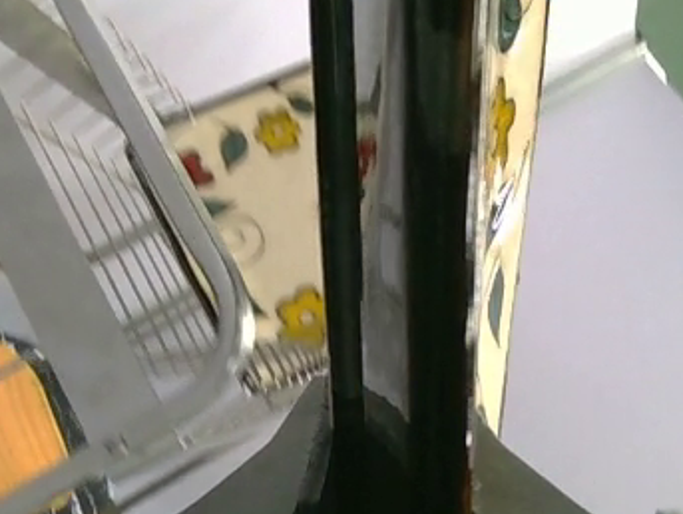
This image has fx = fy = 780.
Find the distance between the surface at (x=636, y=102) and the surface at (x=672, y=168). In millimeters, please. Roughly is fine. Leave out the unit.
110
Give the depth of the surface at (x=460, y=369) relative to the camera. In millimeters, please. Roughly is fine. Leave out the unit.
82
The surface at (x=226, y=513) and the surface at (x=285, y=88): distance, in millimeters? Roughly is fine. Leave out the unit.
552
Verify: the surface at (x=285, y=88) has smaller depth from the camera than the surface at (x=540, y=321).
yes
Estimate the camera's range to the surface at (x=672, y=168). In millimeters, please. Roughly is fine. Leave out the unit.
1006
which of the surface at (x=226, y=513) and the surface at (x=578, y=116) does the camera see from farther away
surface at (x=578, y=116)
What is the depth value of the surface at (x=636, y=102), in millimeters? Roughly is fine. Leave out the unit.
1051
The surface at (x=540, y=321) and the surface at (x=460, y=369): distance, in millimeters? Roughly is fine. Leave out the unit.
925
